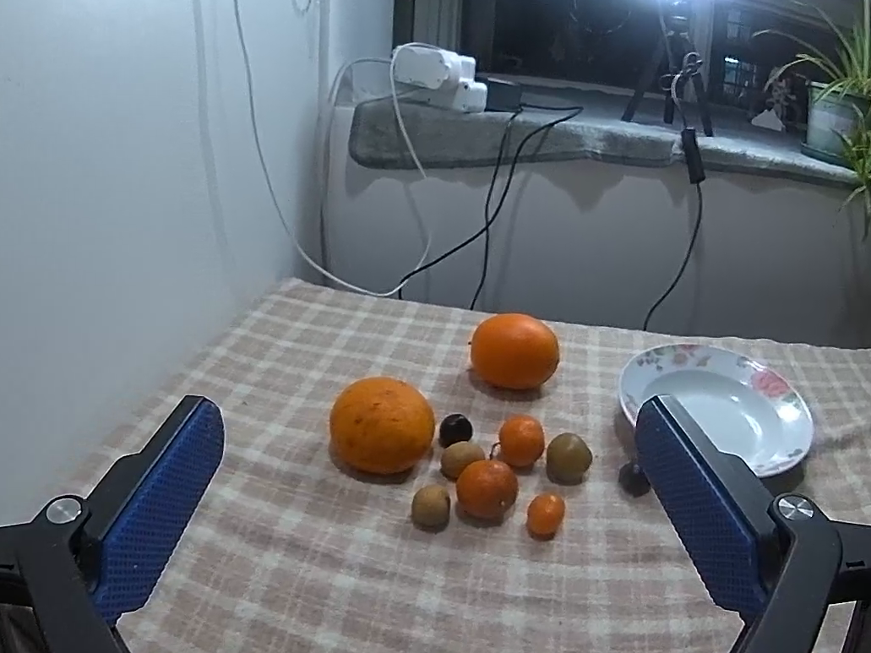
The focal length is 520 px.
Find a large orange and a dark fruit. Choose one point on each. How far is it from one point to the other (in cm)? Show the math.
Large orange: pixel (381, 424), depth ≈ 32.1 cm
Dark fruit: pixel (456, 428), depth ≈ 36.5 cm
Offset in the image plane ≈ 5.4 cm
Depth offset = 36.5 - 32.1 = 4.4 cm
Total distance = √(offset in the image plane² + depth offset²) = √(5.4² + 4.4²) = 7.0 cm
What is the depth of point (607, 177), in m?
0.631
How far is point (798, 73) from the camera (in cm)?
107.4
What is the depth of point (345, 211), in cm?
72.5
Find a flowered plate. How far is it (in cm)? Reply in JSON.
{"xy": [743, 405], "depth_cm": 38.8}
